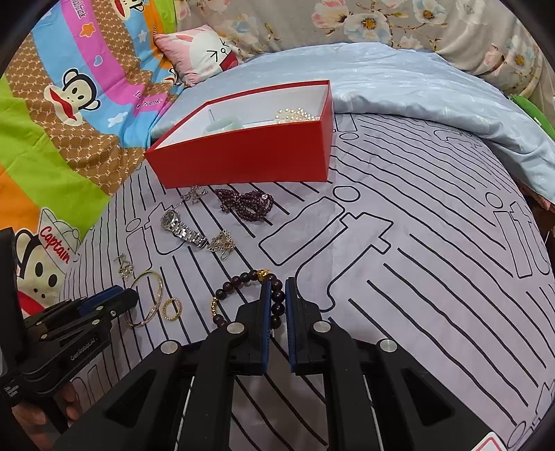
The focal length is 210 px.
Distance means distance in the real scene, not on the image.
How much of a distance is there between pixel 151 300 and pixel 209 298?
65 millimetres

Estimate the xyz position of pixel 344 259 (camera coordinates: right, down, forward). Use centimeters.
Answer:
(4.8, 1.9, 15.3)

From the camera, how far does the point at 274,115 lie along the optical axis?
332 millimetres

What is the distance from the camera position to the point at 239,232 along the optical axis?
0.193m

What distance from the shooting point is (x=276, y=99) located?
30.8 centimetres

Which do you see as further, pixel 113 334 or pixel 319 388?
pixel 113 334

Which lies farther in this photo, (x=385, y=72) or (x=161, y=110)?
(x=161, y=110)

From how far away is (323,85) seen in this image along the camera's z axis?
0.885 ft

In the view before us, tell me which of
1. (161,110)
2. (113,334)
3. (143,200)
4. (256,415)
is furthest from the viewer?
(161,110)

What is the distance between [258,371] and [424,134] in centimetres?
33.2

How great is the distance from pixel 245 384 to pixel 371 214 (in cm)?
16.3

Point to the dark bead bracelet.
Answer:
(242, 295)

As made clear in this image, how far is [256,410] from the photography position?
0.332ft

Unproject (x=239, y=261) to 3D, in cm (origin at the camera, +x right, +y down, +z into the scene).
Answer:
(-3.2, 2.3, 17.4)

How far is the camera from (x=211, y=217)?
0.700ft

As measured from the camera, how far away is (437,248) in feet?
0.446

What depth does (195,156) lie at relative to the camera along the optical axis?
21.7 centimetres

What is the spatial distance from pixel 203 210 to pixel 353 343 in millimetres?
201
